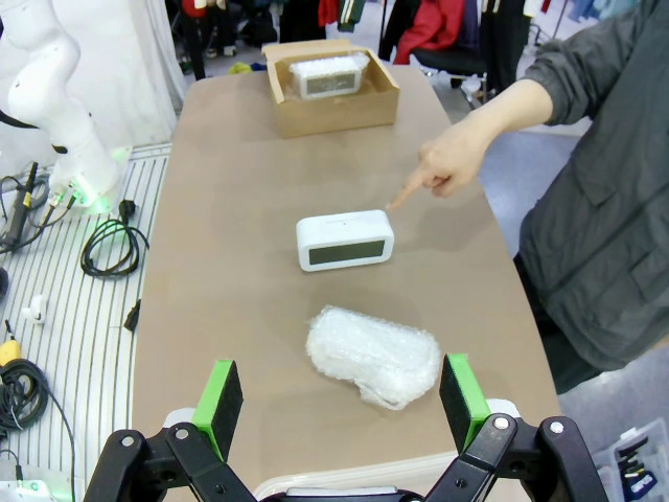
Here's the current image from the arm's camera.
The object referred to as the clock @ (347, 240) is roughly 0.132 m long.
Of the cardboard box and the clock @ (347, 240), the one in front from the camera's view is the clock.
